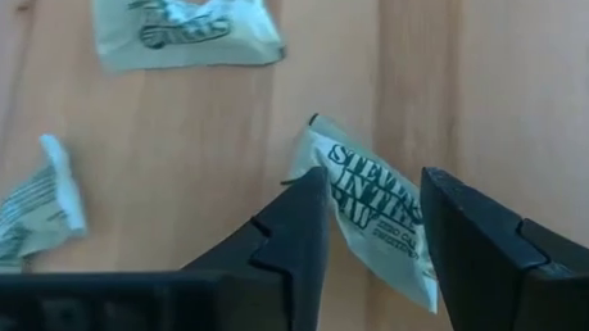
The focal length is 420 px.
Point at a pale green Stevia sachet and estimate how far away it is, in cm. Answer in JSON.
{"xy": [159, 31], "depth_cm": 12.5}
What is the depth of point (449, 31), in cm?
12.3
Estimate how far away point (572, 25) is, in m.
0.119
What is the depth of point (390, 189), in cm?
11.0
